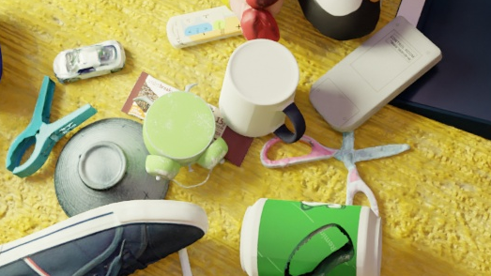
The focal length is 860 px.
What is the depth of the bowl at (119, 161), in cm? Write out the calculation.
Endpoints: (58, 202), (168, 180)
True size ≈ 12.7 cm
Size in the image = √((168 - 58)² + (202 - 180)²) = 112 px
Depth = focal length × true size / size in the image = 860 × 12.7 / 112 = 97.5 cm
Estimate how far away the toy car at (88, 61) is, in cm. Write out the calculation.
Endpoints: (52, 69), (125, 53)
True size ≈ 8.9 cm
Size in the image = √((125 - 52)² + (69 - 53)²) = 75 px
Depth = focal length × true size / size in the image = 860 × 8.9 / 75 = 102.1 cm
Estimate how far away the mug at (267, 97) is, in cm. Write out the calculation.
Endpoints: (261, 39), (261, 136)
True size ≈ 10.9 cm
Size in the image = 136 - 39 = 97 px
Depth = focal length × true size / size in the image = 860 × 10.9 / 97 = 96.6 cm
